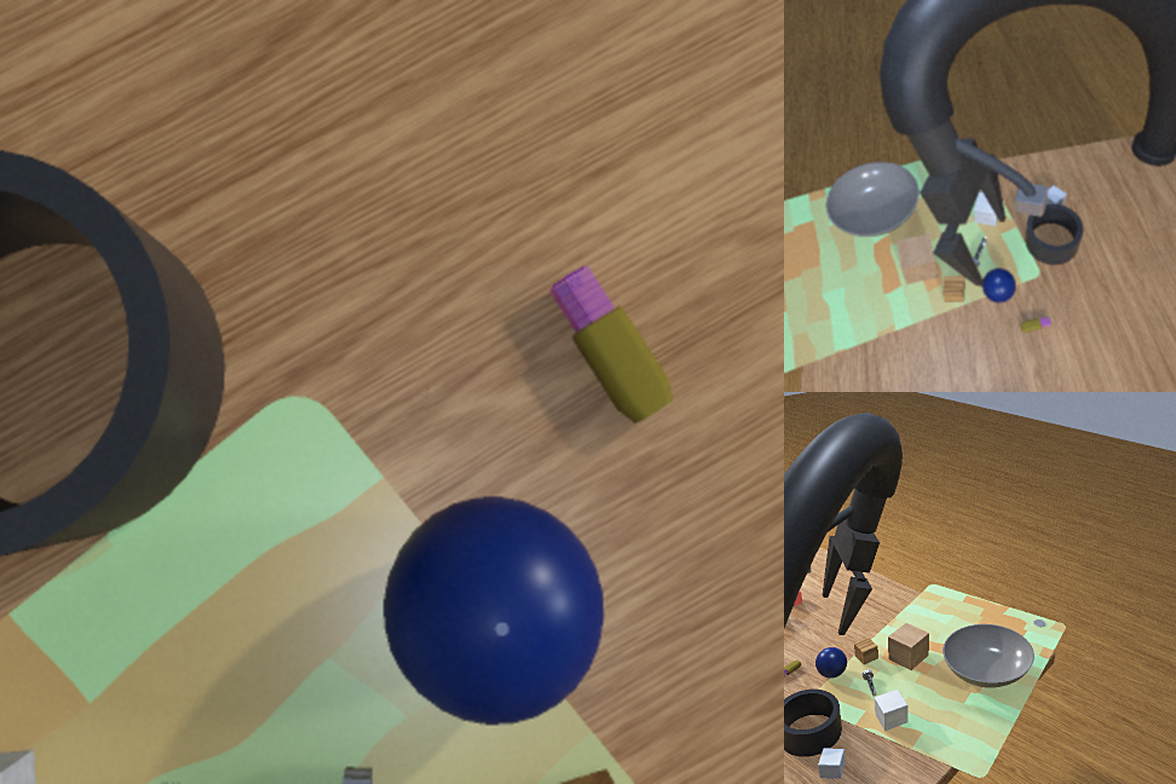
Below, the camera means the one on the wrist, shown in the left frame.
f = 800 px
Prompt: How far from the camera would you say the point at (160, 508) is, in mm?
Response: 232 mm.

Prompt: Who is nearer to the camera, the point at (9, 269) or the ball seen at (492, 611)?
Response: The ball seen at (492, 611).

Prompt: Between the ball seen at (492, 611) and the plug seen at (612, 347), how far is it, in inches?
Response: 3.4 in.

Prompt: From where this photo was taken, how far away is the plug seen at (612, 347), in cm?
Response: 21.8 cm.

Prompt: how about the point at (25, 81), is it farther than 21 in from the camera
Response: No.

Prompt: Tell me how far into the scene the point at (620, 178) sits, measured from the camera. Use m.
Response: 0.234 m.

